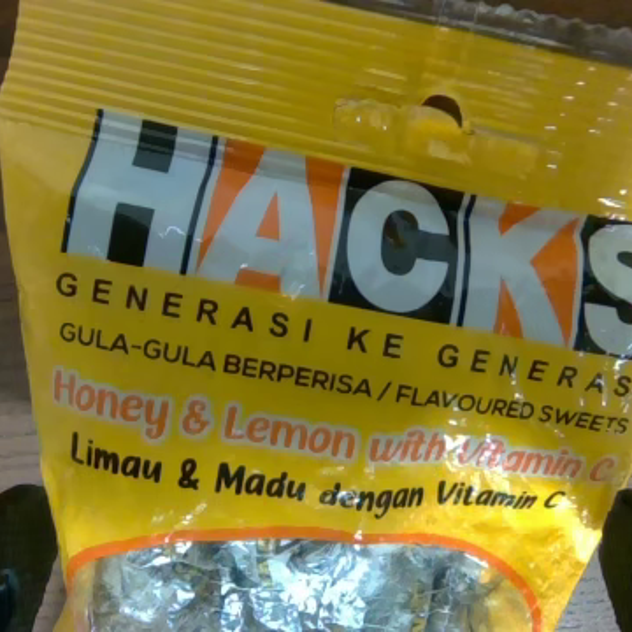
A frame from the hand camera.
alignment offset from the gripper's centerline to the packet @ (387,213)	0.9 centimeters to the right; 5.1 centimeters up
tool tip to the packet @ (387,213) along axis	0.5 centimeters
